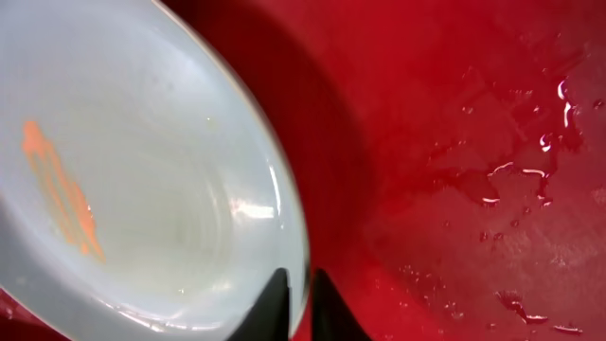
1. What's the z-distance of the surface at (x=324, y=240) from the camera? Reply in plain English.
I'd estimate 126 mm.
2. The surface at (x=98, y=17) is how far from the surface at (x=143, y=314)? Reply in plain English.
Estimated: 144 mm.
3. For the surface at (x=98, y=17) and the surface at (x=143, y=314), which is farther from the camera? Reply in plain English.
Farther: the surface at (x=143, y=314)
4. the depth at the surface at (x=160, y=62)? Reply in plain English.
Maybe 106 mm.
